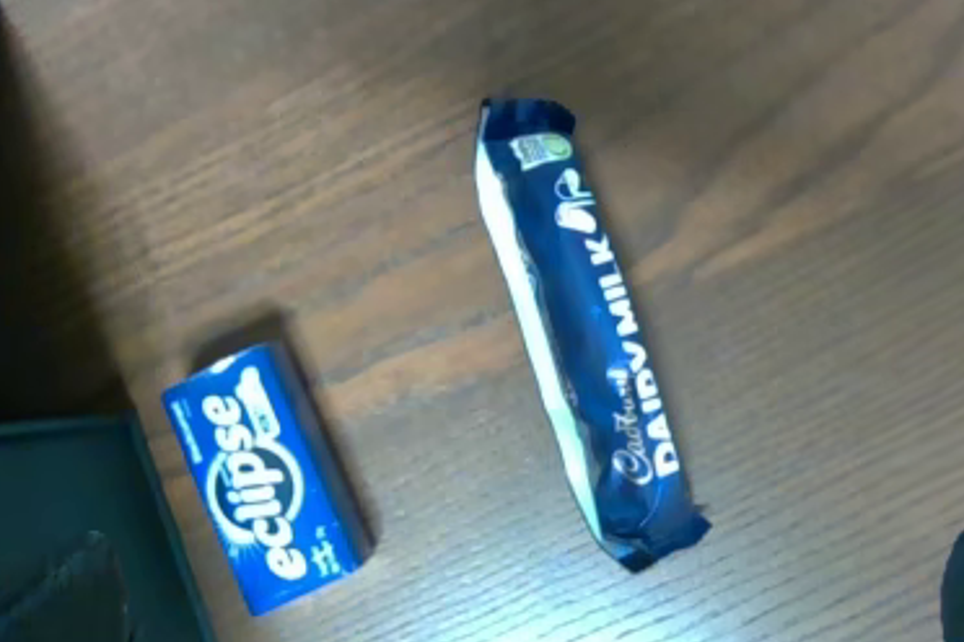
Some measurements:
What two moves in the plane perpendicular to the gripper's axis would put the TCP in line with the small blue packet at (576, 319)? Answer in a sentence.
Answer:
Go 0.015 m right and 0.040 m down.
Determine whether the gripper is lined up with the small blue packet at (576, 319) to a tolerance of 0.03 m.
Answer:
no
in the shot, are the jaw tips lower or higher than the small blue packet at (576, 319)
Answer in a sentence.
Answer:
In the shot, the jaw tips appear lower than the small blue packet at (576, 319).
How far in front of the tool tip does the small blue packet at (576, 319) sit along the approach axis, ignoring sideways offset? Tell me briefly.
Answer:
0.152 m more.
